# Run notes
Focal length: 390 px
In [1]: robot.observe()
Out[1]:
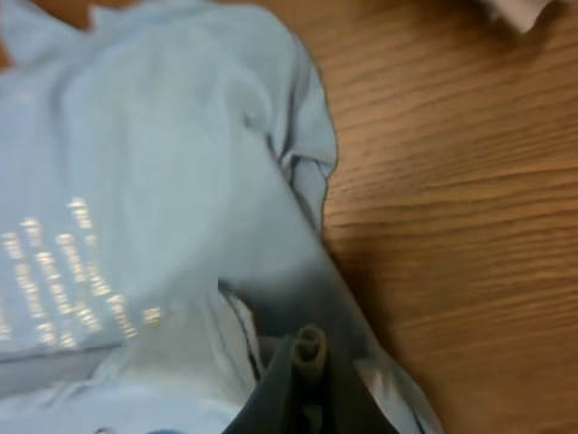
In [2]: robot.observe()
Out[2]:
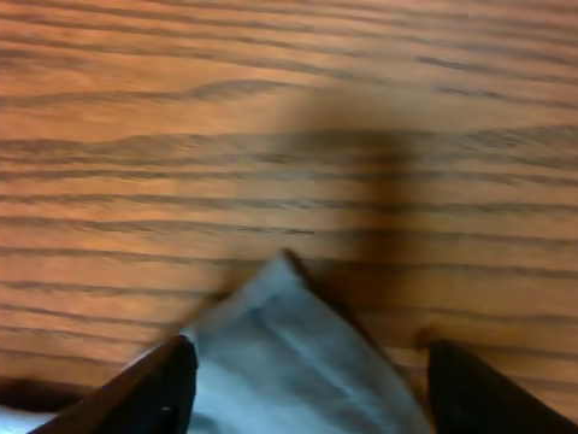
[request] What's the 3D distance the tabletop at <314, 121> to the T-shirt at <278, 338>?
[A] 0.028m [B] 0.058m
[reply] B
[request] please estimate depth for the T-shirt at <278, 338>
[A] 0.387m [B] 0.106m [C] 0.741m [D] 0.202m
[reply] B
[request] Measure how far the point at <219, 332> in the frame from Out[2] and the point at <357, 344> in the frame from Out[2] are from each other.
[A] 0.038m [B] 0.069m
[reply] A
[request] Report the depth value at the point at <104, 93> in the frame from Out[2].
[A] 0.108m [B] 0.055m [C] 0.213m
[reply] A
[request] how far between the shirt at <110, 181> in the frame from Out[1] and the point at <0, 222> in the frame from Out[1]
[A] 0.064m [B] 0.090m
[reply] B
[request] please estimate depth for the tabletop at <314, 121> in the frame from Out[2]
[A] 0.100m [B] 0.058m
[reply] A
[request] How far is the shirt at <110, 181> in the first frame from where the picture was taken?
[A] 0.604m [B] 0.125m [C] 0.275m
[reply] C
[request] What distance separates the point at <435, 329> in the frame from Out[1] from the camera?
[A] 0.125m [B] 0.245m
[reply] B
